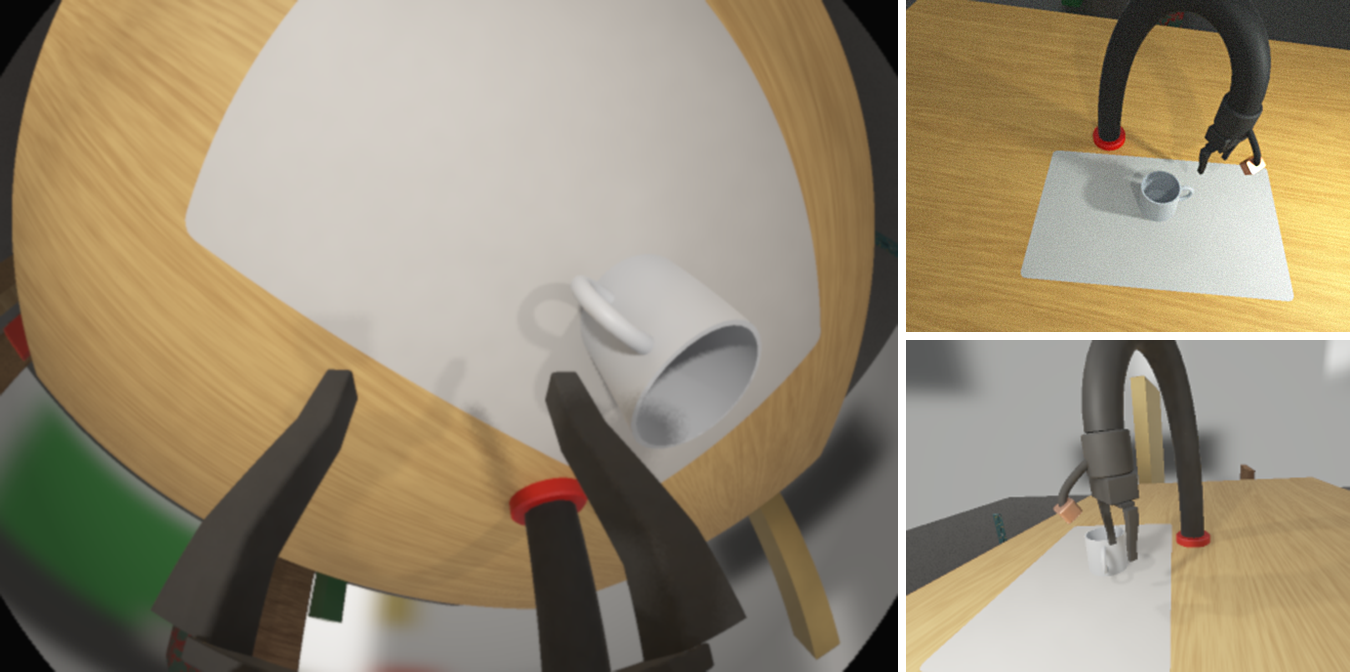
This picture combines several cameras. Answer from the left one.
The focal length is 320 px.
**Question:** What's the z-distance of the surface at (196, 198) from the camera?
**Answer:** about 5.8 inches

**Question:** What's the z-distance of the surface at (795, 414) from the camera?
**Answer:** about 11.6 inches

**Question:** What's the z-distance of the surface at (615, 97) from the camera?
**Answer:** about 4.9 inches

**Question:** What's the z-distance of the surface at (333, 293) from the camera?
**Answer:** about 7.5 inches

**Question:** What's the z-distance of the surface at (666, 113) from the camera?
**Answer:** about 4.9 inches

